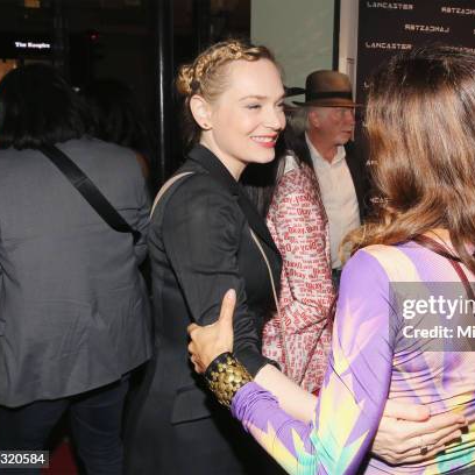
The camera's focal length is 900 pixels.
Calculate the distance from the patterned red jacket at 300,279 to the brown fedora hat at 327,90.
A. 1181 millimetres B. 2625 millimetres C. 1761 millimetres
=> A
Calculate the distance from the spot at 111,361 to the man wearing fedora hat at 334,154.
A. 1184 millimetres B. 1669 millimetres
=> A
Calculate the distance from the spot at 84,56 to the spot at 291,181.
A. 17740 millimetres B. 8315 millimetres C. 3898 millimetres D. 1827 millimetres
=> D
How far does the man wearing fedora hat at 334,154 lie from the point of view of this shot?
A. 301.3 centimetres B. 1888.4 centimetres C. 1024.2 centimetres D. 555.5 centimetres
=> A
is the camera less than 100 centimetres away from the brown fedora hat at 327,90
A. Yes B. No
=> B
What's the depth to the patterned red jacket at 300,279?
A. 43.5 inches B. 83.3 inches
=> B
